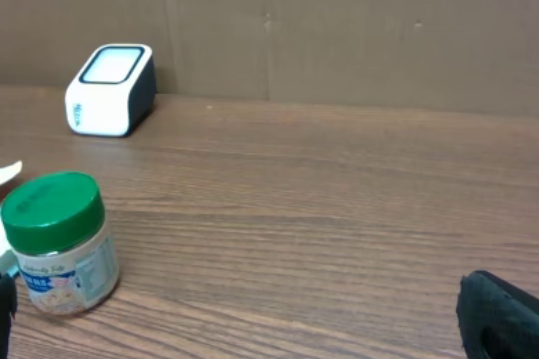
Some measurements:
(1) From the camera's point of view, is the jar located at [57, 227] or the white barcode scanner located at [112, 89] farther away?
Solution: white barcode scanner
(2) longest dimension the jar located at [57, 227]
In centimetres, please.
Solution: 10.0
(3) will need to grip the white barcode scanner located at [112, 89], how wide is it
In centimetres, please.
Solution: 11.4
(4) What's the as-the-crow-flies distance from the white barcode scanner located at [112, 89] to the jar located at [57, 227], in centimetres?
Solution: 29.7
